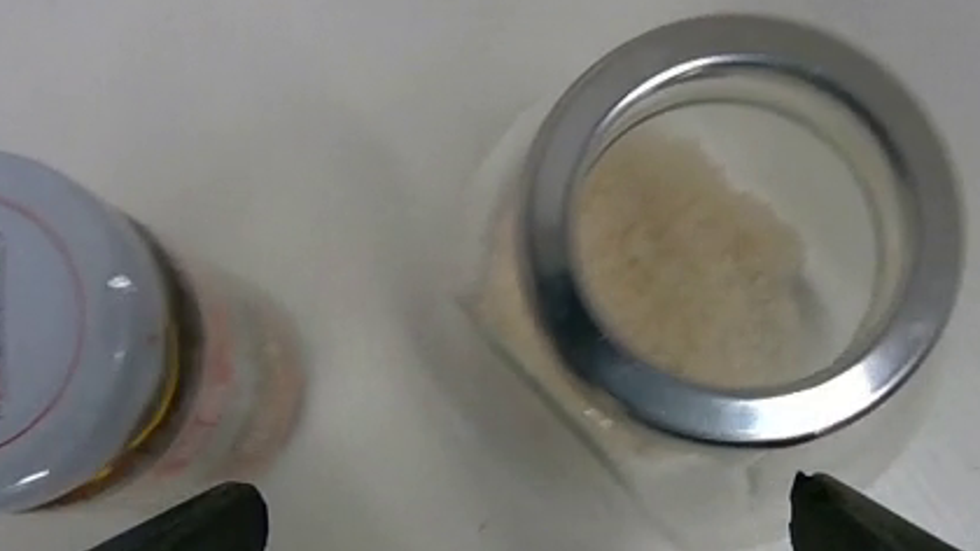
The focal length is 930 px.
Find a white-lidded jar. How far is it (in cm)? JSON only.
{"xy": [17, 356], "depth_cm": 14.5}
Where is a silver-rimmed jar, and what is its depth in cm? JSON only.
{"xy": [722, 255], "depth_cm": 23.9}
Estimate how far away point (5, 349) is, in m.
0.145
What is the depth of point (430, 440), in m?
0.237
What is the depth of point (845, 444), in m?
0.234
